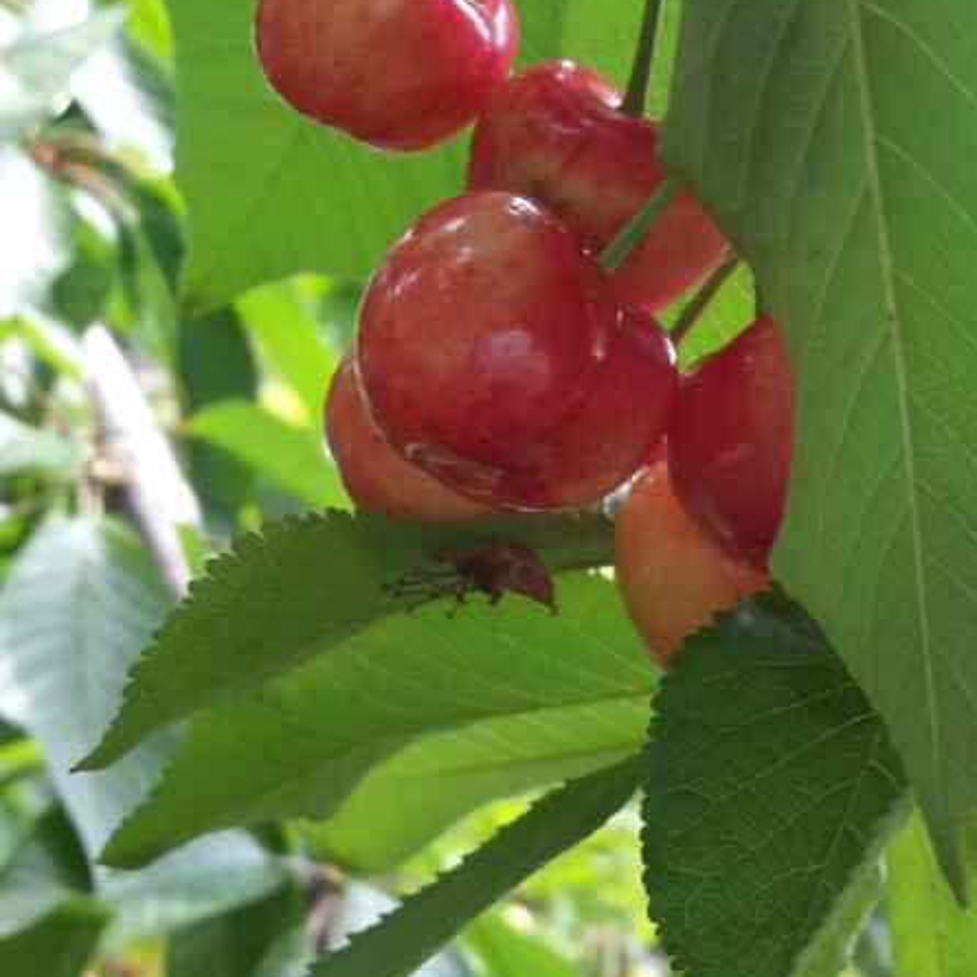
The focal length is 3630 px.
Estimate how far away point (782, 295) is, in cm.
24.3
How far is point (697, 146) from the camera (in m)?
0.245
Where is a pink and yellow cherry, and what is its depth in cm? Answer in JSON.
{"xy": [481, 332], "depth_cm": 26.3}
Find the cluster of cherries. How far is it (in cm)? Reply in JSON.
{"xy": [525, 282], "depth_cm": 26.4}
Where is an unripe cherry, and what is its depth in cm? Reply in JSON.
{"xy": [380, 27], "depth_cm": 28.5}
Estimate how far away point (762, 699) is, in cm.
26.7
